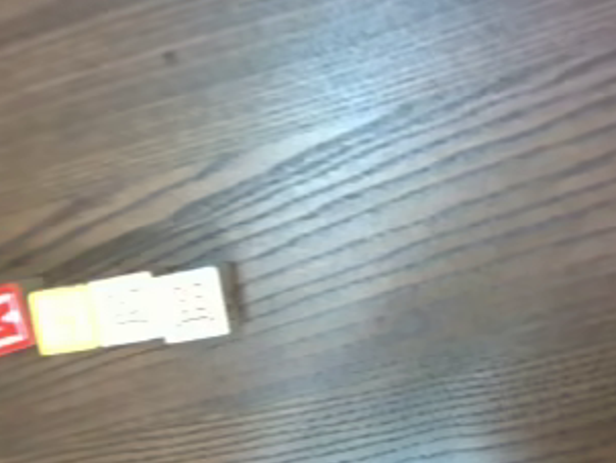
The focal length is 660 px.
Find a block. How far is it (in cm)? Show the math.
Pixel: (60, 304)
Opposite edges: (58, 287), (68, 352)
Span in the image = sqrt((68 - 58)^2 + (352 - 287)^2) = 66 px
True span: about 3.0 cm
Distance = focal length * true span / span in the image = 660 * 3.0 / 66 = 30.0 cm
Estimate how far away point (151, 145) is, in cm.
31.2
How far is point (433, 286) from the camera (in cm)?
29.5
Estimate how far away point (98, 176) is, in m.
0.320
